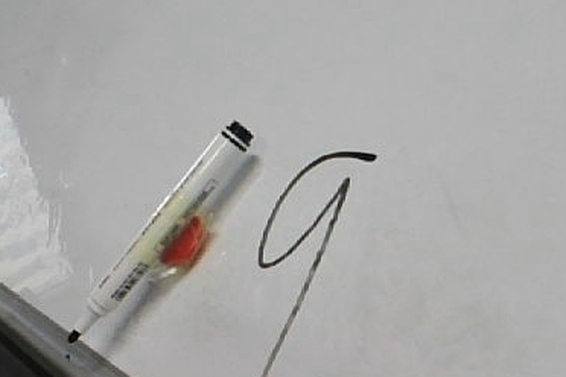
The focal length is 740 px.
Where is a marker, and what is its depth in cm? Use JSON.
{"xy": [172, 234], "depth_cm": 36.4}
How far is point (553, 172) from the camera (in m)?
0.262
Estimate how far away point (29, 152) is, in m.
0.540
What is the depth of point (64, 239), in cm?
46.1
